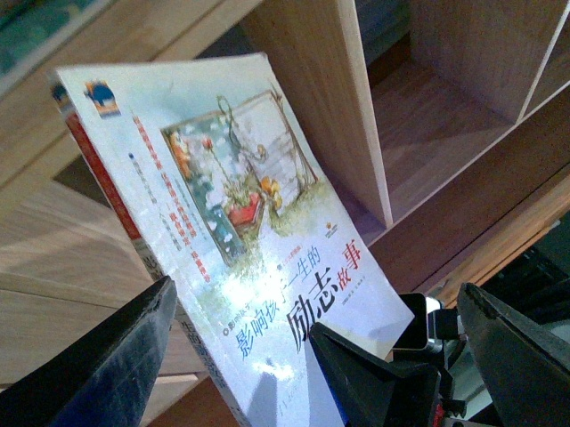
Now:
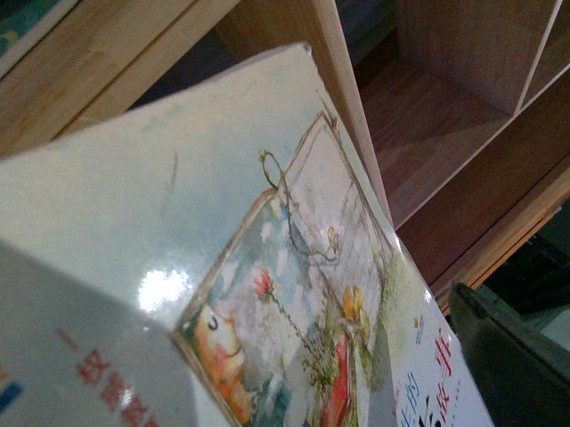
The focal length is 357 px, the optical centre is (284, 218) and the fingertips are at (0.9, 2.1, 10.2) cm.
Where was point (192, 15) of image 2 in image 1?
[230, 4]
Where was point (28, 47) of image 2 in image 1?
[90, 18]
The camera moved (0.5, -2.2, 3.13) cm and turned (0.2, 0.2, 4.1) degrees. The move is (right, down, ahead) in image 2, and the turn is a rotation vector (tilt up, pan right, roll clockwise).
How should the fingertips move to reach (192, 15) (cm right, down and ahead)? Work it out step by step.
In image 1: (230, 4)
Lens distortion: small
Without the rotation = (230, 4) rotated by (-0.2, -0.2, -4.1) degrees = (214, 10)
Disparity in x = 214 − 192 = 22 px
Pixels from centre = 214 − 284 = -70 px
Depth = (focal length × move right − pixels from centre × move ahead) ÷ disparity = (357 × 0.5 − (-70) × 3.13) ÷ 22 = (178.5 − (-219.1)) ÷ 22 = 397.6 ÷ 22 = 18.1 cm
Right of the camera ≈ -4.7 cm
Down from the camera ≈ -10.5 cm
From the fingertips = (right, down, depth) − fingertips = (-4.7, -10.5, 18.1) − (0.9, 2.1, 10.2) = (-5.6, -12.6, 7.9) cm
Between the fingers? no
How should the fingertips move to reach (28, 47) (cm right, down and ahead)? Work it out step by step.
In image 1: (90, 18)
Lens distortion: small
Without the rotation = (90, 18) rotated by (-0.2, -0.2, -4.1) degrees = (75, 34)
Disparity in x = 75 − 28 = 47 px
Pixels from centre = 75 − 284 = -209 px
Depth = (focal length × move right − pixels from centre × move ahead) ÷ disparity = (357 × 0.5 − (-209) × 3.13) ÷ 47 = (178.5 − (-654.17)) ÷ 47 = 832.67 ÷ 47 = 17.7 cm
Right of the camera ≈ -12.8 cm
Down from the camera ≈ -8.6 cm
From the fingertips = (right, down, depth) − fingertips = (-12.8, -8.6, 17.7) − (0.9, 2.1, 10.2) = (-13.7, -10.7, 7.5) cm
Between the fingers? no
